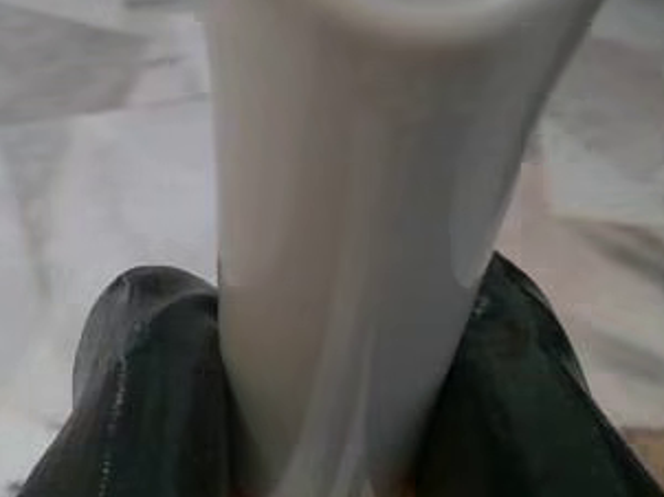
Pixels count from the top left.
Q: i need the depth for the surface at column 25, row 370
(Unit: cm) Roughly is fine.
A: 93 cm
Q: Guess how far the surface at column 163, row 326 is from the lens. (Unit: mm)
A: 83 mm
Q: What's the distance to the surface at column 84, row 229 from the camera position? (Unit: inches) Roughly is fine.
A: 43 in
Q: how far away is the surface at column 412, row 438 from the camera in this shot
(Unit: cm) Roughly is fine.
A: 8 cm
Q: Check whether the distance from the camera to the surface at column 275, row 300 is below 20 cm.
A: yes
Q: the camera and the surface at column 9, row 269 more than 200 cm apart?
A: no
